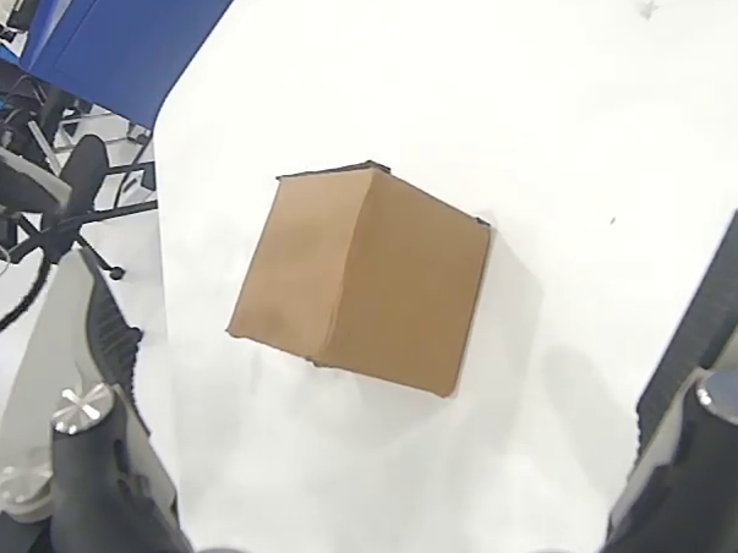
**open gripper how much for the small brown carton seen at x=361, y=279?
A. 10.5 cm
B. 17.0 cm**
A. 10.5 cm

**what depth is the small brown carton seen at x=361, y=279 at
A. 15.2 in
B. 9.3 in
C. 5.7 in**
B. 9.3 in

